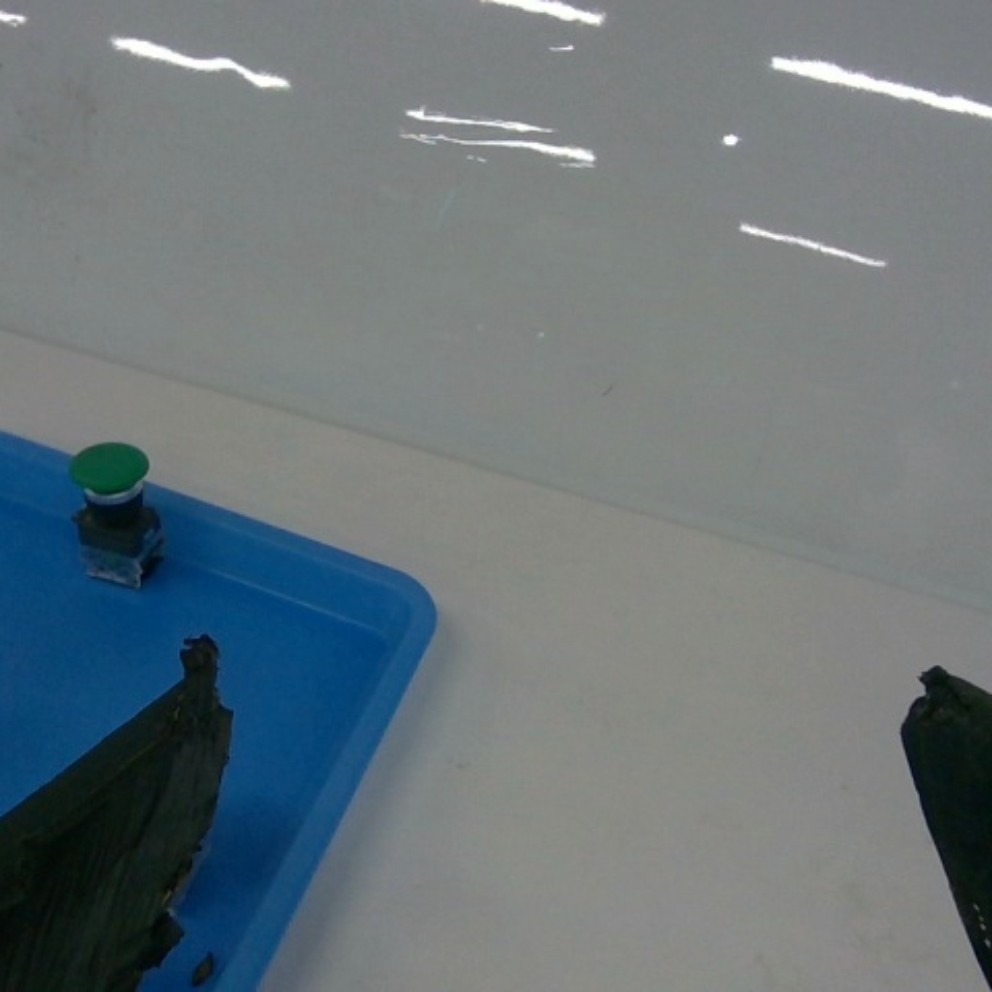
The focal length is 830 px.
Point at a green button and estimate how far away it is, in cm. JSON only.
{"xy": [112, 466], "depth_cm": 41.9}
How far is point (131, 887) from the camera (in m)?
0.08
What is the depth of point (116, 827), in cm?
7.7
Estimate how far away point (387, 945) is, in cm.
33.8
